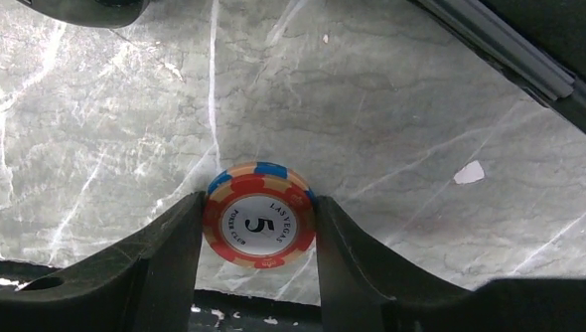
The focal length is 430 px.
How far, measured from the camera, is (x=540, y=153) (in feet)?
0.479

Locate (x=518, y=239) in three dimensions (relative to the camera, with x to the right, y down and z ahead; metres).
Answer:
(0.084, 0.027, 0.165)

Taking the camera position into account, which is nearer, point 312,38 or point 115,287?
point 115,287

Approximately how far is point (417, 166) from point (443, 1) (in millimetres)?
85

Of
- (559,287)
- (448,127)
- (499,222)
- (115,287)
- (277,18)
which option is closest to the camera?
(559,287)

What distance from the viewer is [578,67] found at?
7.6 centimetres

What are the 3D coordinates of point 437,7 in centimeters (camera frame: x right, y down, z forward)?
(2.4, -2.6, 7.0)

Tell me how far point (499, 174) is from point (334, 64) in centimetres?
7.0

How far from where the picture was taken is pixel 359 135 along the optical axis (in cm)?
14.0

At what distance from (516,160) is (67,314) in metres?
0.141

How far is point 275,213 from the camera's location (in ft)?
0.470

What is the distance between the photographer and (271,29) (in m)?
0.121

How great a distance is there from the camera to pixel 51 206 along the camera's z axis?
0.151 m

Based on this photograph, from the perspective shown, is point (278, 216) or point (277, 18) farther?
point (278, 216)

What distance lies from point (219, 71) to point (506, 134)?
0.094m

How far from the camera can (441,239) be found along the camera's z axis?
164 mm

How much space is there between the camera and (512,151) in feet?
0.477

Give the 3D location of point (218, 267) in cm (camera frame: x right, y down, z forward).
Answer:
(-2.9, 3.9, 16.8)

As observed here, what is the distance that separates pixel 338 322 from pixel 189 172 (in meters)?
0.074

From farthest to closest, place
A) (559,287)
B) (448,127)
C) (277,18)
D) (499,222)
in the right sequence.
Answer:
(499,222)
(448,127)
(277,18)
(559,287)

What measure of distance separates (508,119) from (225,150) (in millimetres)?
91

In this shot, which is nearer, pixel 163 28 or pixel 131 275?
pixel 131 275

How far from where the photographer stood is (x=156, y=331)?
93 millimetres
